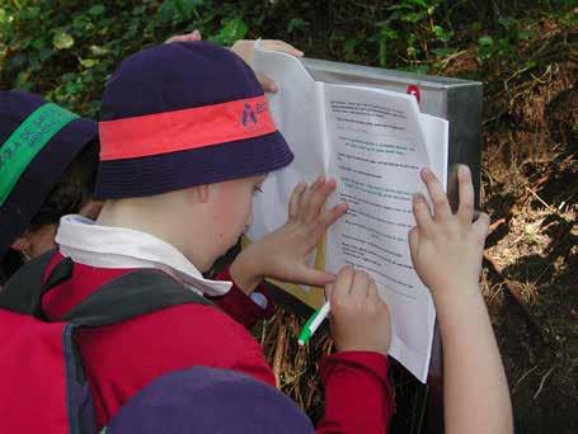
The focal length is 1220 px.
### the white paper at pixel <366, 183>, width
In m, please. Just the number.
0.24

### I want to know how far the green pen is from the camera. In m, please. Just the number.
1.38

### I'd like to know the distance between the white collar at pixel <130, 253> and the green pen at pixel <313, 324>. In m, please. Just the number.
0.26

